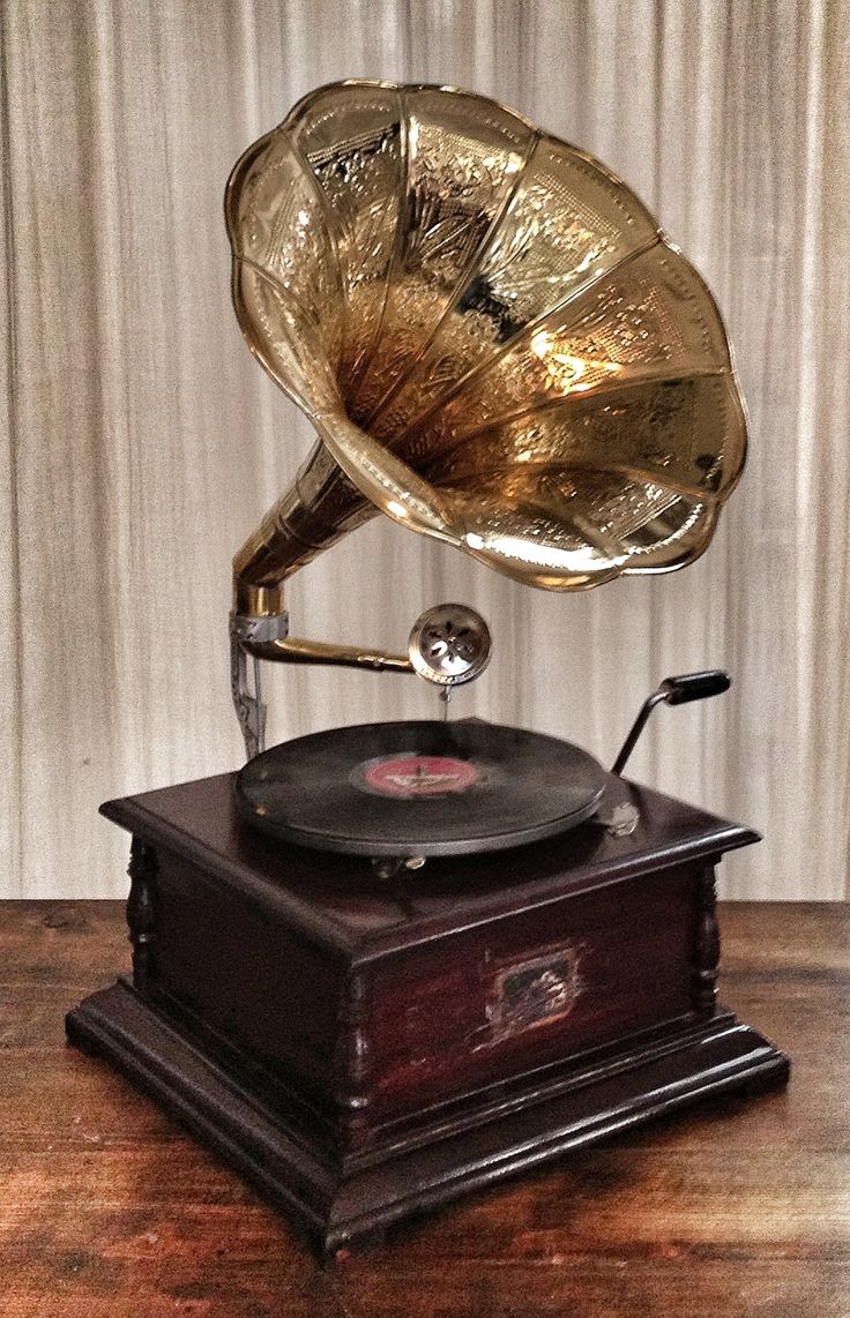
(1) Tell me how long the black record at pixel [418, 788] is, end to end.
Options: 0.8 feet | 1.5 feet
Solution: 0.8 feet
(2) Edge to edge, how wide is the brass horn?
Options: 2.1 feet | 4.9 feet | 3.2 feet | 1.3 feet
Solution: 1.3 feet
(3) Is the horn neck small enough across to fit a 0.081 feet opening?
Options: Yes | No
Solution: No
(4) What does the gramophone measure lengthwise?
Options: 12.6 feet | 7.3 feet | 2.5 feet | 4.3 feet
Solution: 2.5 feet
